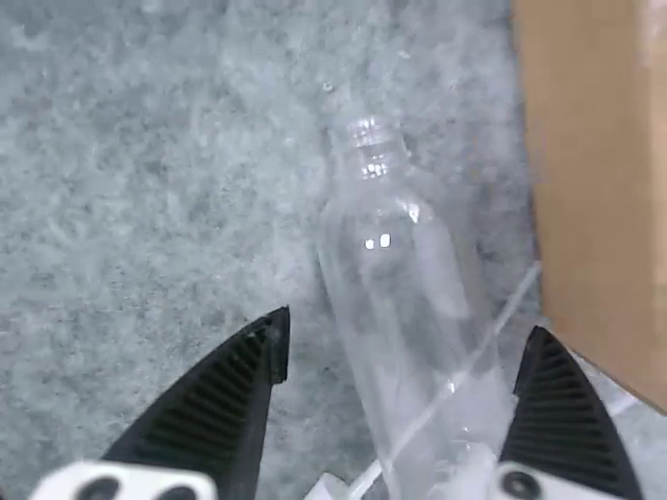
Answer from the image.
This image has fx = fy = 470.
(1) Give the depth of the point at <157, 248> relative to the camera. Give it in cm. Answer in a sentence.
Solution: Measured from the camera, the point at <157, 248> is 14.0 centimetres away.
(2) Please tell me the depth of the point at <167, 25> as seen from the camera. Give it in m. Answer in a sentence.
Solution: The estimated depth of the point at <167, 25> from the camera is 0.124 metres.
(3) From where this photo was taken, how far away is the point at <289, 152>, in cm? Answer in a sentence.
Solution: From the viewpoint of this photo, the point at <289, 152> is 14.1 centimetres away.
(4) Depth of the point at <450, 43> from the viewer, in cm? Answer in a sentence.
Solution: The point at <450, 43> appears at a camera distance of 14.2 centimetres.
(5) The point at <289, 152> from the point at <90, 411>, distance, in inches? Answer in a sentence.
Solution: The straight-line distance between the point at <289, 152> and the point at <90, 411> is 4.1 inches.
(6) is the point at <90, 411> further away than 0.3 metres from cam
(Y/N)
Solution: N
